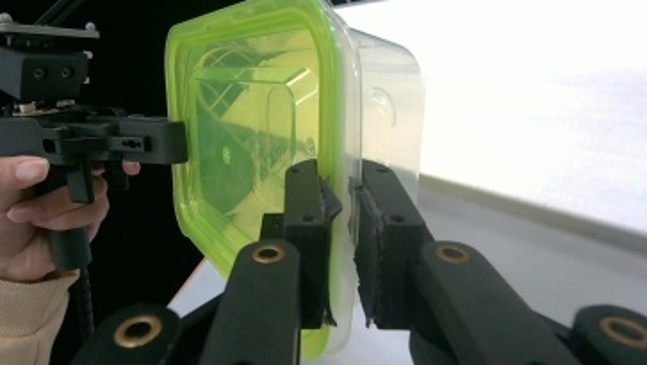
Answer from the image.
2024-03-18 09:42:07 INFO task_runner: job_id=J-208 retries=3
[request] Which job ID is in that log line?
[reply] J-208
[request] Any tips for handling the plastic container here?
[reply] Grip the rim gently so the walls don't flex
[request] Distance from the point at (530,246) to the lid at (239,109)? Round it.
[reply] 27 cm
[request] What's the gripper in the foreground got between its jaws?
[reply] Rim of a clear plastic container with a green lid
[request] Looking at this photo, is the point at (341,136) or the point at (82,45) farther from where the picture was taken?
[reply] The point at (82,45)
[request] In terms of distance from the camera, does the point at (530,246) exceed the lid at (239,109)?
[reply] Yes
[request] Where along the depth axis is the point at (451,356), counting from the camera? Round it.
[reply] 6 cm
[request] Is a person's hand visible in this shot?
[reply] Yes, there's a hand at the left edge.
